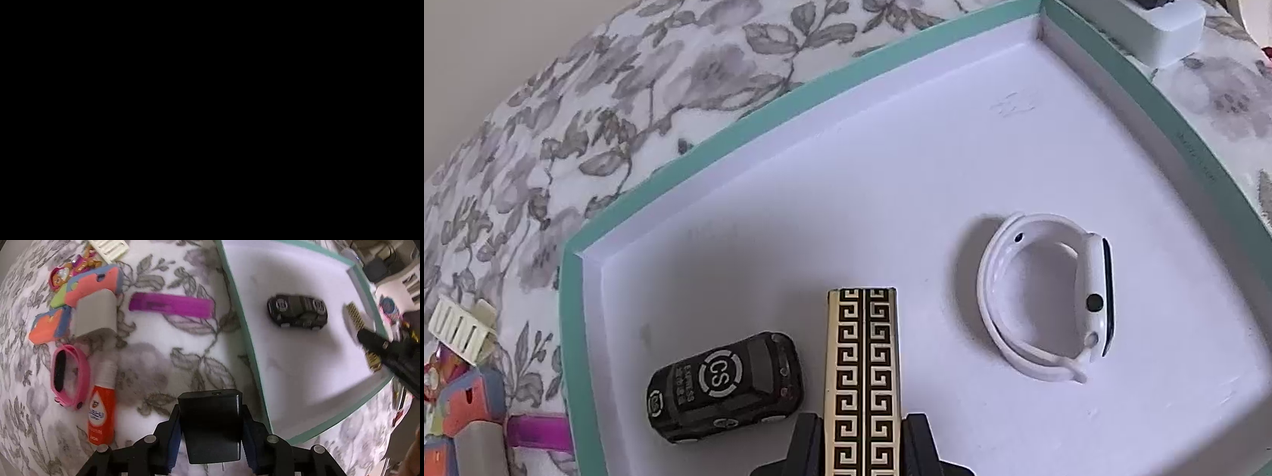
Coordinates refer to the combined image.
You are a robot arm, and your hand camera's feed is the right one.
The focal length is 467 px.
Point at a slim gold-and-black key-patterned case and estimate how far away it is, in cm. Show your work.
Position in the image: (861, 423)
Edges: (824, 424), (901, 428)
Span in the image = √((901 - 824)² + (428 - 424)²) = 77 px
Real span ≈ 2.0 cm
Distance = focal length × real span / span in the image = 467 × 2.0 / 77 = 12.1 cm
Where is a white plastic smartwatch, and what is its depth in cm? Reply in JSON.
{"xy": [1048, 298], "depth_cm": 16.8}
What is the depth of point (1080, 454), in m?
0.15
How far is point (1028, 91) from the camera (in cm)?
20.0
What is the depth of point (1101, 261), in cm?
13.3
